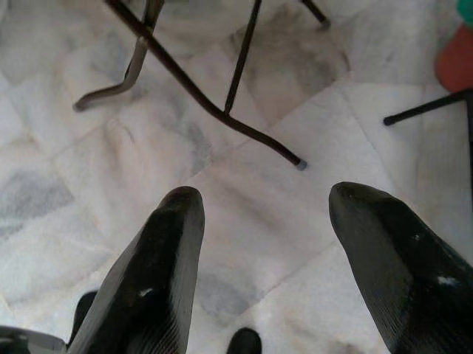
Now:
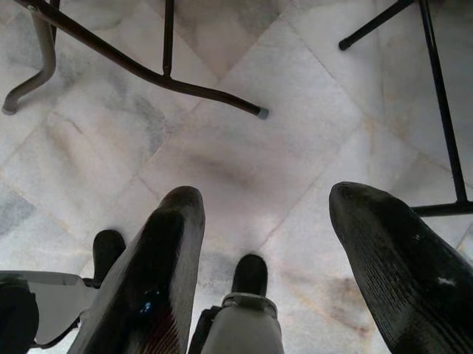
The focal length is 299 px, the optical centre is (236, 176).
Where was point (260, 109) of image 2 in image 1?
[300, 160]
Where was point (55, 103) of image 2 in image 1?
[118, 111]
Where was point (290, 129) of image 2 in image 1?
[324, 185]
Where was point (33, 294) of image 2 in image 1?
moved
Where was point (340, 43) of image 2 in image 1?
[385, 118]
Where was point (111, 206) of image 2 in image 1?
[142, 214]
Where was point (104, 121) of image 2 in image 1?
[157, 136]
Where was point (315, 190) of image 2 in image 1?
[335, 248]
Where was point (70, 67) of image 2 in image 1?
[140, 83]
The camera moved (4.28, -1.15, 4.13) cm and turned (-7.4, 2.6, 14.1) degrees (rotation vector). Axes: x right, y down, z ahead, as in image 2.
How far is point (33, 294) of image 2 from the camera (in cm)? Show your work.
Match in image 1: it moved, so can't triangulate
Depth: about 33.5 cm
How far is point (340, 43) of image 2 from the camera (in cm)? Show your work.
Match in image 1: (385, 118)
Lens distortion: small
Corrected for the turn = (385, 118) rotated by (7.4, -2.6, -14.1) degrees = (351, 44)
Shift in x = 351 - 340 = 11 px
Pixels from centre = 351 - 236 = 115 px
Depth = (focal length * move right - pixels from centre * move ahead) / shift = (299 * 4.28 - 115 * 4.13) / 11 = (1279.72 - 474.95) / 11 = 804.77 / 11 = 73.2 cm
